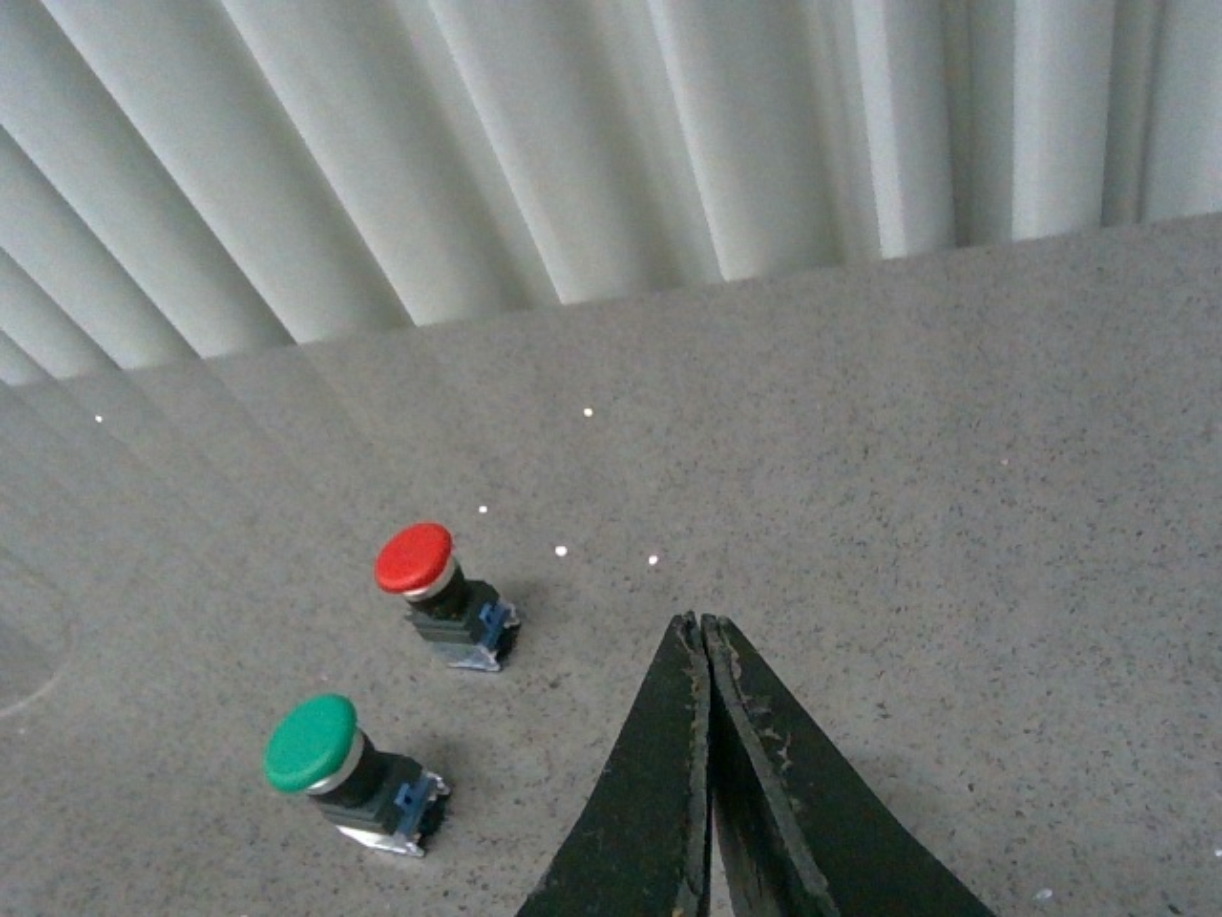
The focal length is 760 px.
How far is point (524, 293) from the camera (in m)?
0.69
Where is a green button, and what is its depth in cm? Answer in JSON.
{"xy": [312, 740], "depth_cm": 27.7}
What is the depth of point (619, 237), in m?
0.60
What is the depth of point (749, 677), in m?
0.08
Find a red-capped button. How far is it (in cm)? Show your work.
Location: (413, 558)
Edges: (383, 589), (444, 529)
Apparent span = √((444 − 383)² + (589 − 529)²) = 86 px
True span ≈ 3.7 cm
Depth = focal length × true span ÷ apparent span = 760 × 3.7 ÷ 86 = 32.7 cm
